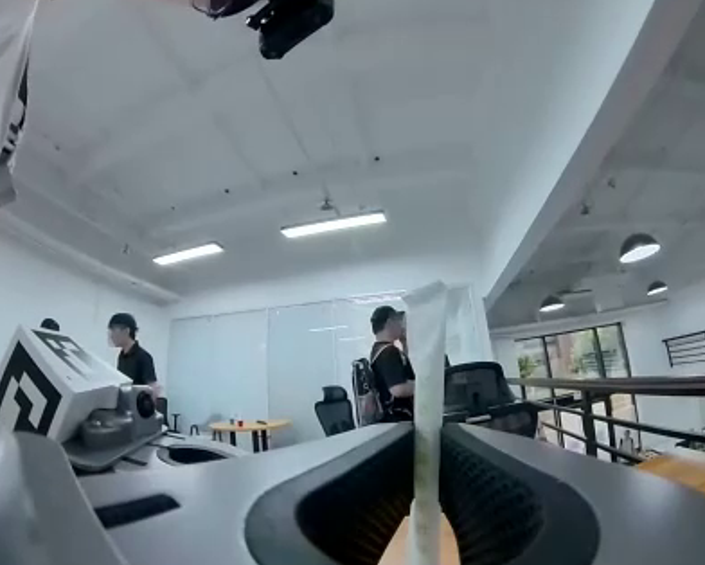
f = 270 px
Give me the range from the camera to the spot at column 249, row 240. 4.81 m
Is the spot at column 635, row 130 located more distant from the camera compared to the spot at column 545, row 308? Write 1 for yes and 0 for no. 0
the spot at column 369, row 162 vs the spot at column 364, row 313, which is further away the spot at column 364, row 313
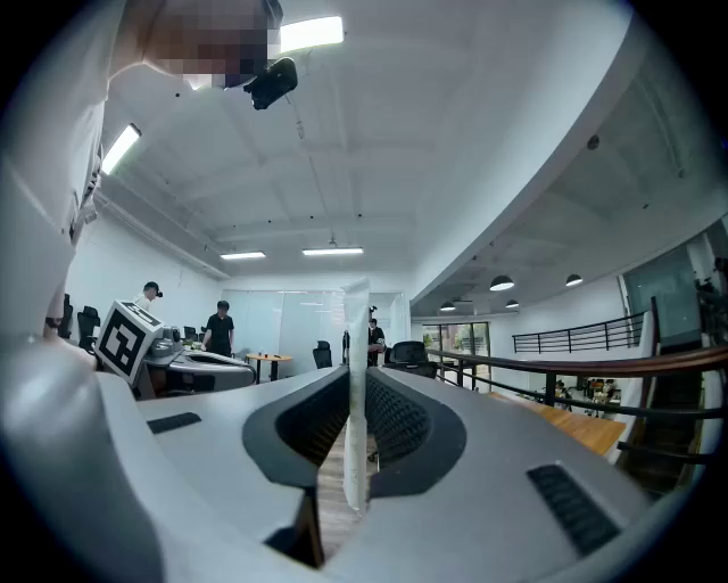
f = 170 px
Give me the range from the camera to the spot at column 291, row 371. 3.87 m
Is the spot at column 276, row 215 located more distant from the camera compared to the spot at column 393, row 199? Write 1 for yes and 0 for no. 1
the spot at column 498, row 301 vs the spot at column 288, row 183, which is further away the spot at column 498, row 301
